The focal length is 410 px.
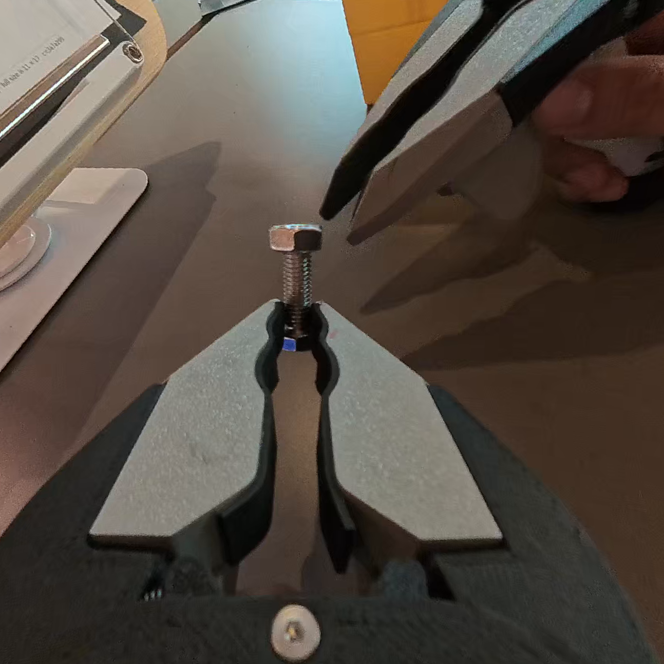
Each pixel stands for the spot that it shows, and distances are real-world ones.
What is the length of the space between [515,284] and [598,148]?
0.06 meters

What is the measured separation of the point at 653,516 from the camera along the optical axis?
146mm

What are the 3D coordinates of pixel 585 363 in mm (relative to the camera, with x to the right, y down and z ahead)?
(104, 13, 180)

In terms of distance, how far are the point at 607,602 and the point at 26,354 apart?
302 millimetres

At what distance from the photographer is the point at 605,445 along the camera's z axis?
0.16 meters

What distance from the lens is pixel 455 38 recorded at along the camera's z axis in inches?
6.59

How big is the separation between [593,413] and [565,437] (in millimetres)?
15

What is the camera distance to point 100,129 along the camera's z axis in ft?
0.78

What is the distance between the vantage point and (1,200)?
0.18 meters

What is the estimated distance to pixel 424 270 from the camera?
0.737 feet

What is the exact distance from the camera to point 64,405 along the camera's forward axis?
0.720ft

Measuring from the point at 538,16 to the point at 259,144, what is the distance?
237 millimetres

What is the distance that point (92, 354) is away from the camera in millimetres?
237

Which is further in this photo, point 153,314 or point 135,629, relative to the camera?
point 153,314

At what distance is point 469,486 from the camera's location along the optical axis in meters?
0.07

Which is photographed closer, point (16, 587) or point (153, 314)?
point (16, 587)

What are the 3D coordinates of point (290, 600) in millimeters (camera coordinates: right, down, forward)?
(-6, 35, 52)

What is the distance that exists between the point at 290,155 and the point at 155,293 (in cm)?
14.6

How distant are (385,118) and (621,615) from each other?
17.2 centimetres

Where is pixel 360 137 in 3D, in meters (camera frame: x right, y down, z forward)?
(0.011, -0.081, 0.176)
